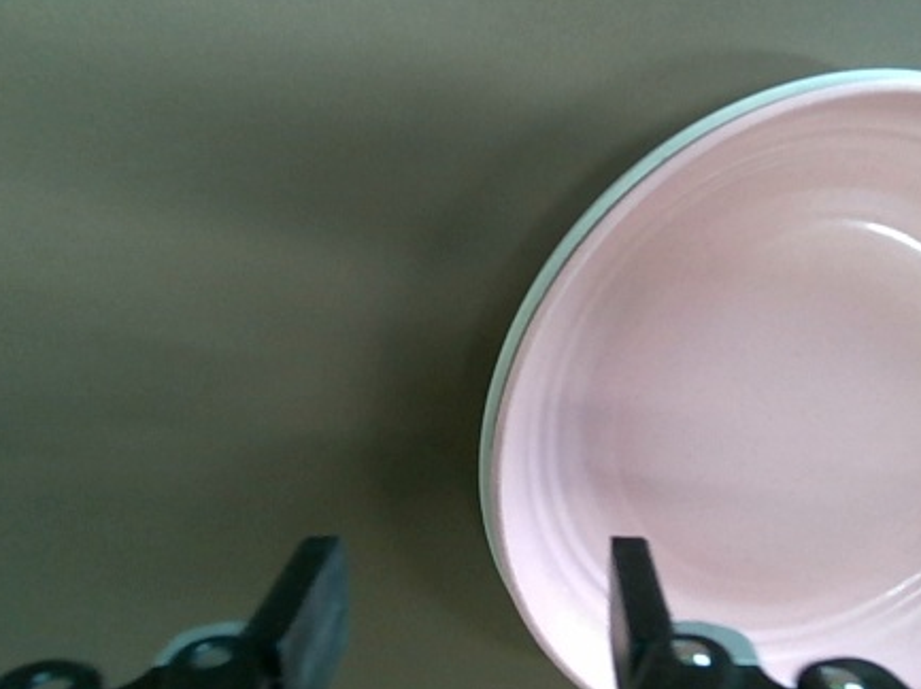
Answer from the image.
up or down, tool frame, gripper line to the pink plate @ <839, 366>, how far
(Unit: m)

0.026 up

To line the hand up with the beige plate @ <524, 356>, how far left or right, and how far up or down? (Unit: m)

0.010 right, 0.037 up

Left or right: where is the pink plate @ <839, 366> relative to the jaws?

right

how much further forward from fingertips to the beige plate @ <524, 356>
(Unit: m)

0.042

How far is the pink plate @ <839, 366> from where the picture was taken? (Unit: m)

0.246

